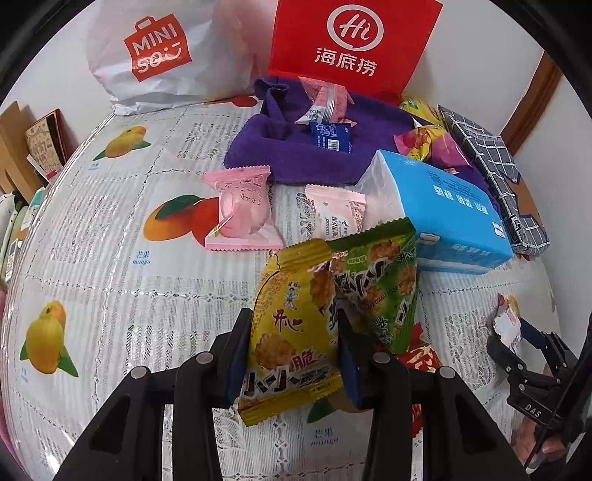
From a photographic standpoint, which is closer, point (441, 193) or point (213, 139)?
point (441, 193)

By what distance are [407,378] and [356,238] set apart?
80 mm

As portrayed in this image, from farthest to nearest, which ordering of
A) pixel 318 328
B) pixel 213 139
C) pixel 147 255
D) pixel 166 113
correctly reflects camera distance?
1. pixel 166 113
2. pixel 213 139
3. pixel 147 255
4. pixel 318 328

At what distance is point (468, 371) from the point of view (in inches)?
5.35

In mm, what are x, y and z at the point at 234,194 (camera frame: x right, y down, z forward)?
(-42, -46, 158)

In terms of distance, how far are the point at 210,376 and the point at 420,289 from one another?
172 millimetres

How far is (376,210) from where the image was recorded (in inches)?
6.53

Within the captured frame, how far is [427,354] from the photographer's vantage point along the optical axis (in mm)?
120

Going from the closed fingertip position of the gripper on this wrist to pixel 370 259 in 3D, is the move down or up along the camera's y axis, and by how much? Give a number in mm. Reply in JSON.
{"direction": "up", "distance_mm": 34}

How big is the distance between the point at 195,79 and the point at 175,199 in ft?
0.680

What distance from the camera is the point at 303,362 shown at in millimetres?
87

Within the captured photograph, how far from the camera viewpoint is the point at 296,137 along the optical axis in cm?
23.6

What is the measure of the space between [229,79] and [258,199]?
0.243 meters

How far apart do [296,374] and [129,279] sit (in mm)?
132

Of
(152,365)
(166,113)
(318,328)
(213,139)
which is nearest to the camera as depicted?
(318,328)

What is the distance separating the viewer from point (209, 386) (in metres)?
0.064

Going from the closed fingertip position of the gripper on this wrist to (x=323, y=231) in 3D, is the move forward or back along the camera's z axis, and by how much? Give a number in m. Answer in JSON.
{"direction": "forward", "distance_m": 0.027}

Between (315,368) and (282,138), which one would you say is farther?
(282,138)

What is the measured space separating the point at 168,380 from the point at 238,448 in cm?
7.3

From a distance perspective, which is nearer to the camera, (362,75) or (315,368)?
(315,368)

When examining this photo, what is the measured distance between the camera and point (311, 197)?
0.171 metres

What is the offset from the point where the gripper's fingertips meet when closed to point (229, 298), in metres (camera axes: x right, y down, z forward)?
(-0.040, -0.008, 0.012)

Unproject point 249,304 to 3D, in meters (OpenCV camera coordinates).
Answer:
(-0.027, 0.031, 0.143)

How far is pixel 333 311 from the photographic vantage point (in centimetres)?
8.7

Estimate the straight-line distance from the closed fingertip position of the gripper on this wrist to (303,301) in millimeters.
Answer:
50

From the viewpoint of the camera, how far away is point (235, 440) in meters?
0.096

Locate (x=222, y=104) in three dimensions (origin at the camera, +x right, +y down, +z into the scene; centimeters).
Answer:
(-10.2, -22.2, 26.6)
